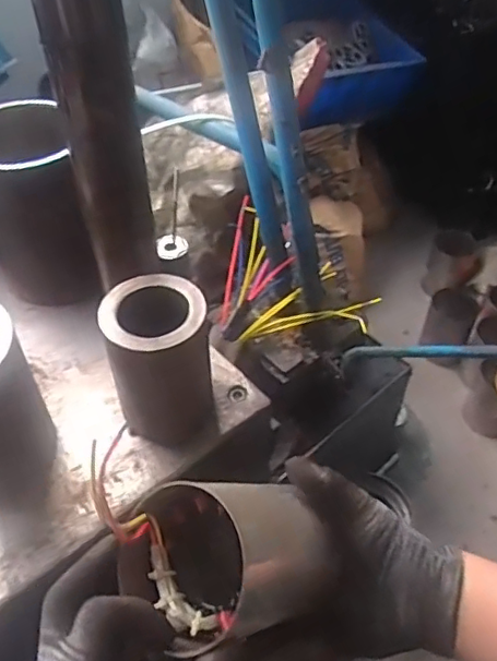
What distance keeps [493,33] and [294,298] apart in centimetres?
85.2

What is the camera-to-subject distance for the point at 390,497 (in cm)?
84.7

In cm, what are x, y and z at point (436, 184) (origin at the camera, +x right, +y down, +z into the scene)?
(41.9, -32.5, 132.1)

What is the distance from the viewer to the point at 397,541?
425mm

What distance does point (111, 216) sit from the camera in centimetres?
56.2

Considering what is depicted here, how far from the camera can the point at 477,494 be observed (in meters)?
1.01

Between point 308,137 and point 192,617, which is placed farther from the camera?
point 308,137

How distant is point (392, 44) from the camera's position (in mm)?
1294

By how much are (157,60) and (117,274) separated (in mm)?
558

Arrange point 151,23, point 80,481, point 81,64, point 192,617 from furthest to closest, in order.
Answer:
point 151,23 → point 80,481 → point 81,64 → point 192,617

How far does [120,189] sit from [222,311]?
275 mm

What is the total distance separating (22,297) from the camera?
2.295ft

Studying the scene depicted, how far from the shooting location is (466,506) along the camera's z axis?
39.31 inches

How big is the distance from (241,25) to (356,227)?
0.72 metres

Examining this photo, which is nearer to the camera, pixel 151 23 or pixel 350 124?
pixel 151 23

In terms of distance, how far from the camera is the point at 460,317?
3.760 feet

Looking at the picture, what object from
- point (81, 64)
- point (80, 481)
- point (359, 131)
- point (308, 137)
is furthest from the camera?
point (359, 131)

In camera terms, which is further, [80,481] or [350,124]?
[350,124]

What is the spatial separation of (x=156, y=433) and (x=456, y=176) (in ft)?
3.24

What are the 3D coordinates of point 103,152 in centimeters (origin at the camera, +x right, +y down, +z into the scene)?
(-12.2, -15.1, 50.9)

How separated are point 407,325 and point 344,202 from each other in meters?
0.29

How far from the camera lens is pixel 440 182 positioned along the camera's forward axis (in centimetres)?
131.0

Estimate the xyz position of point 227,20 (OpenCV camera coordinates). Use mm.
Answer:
(-20, -295, 563)
